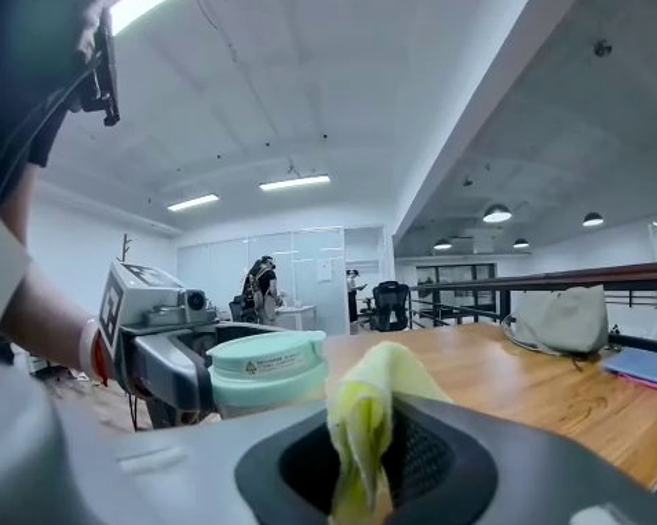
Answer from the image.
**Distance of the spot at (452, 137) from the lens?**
135.2 centimeters

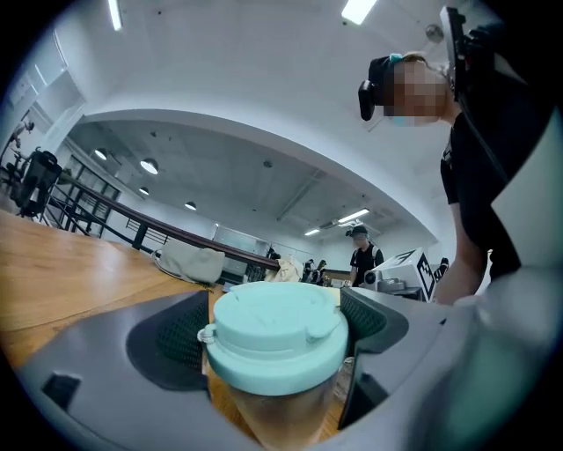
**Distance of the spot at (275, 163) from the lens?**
325.4 centimeters

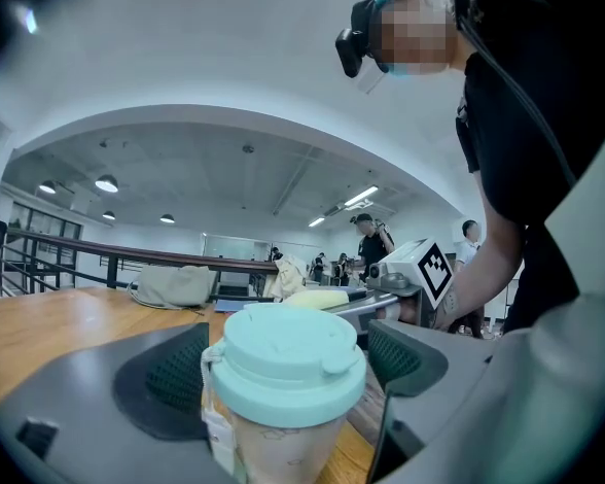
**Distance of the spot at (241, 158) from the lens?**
322.5 centimeters

